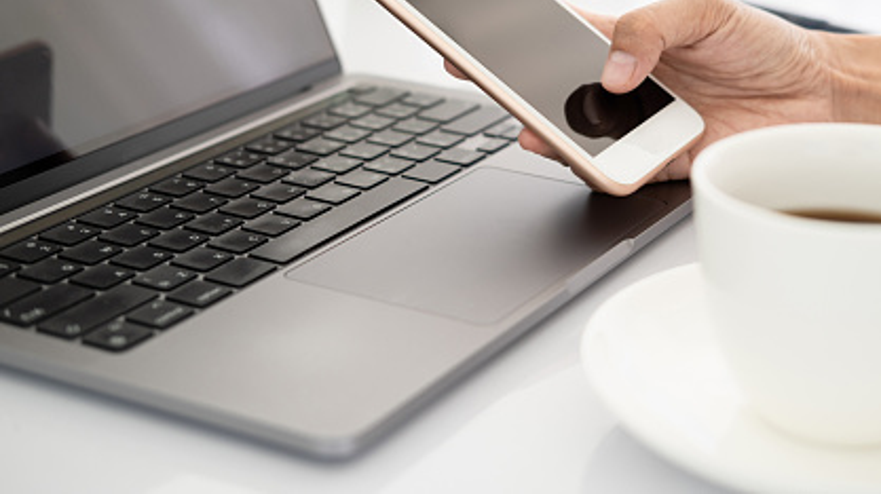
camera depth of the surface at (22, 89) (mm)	675
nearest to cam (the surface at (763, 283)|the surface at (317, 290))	surface at (763, 283)
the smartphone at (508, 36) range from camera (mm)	679
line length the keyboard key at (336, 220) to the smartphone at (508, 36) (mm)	89
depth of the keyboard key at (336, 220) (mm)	646
